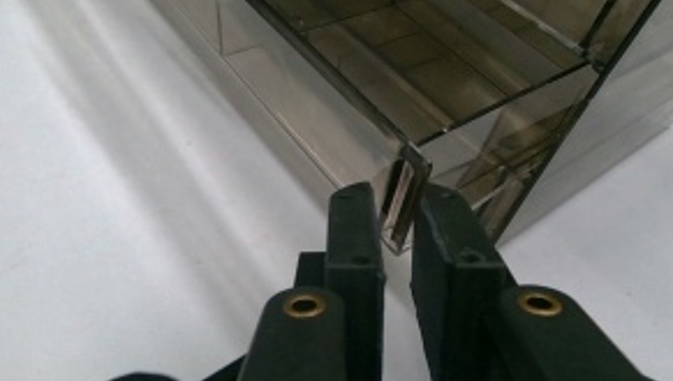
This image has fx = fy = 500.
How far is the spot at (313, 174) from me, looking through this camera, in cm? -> 17.1cm
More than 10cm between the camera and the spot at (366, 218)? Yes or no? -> no
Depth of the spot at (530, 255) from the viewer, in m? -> 0.161m
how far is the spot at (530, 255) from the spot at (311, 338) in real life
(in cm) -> 11.9cm
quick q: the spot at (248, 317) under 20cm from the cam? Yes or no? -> yes
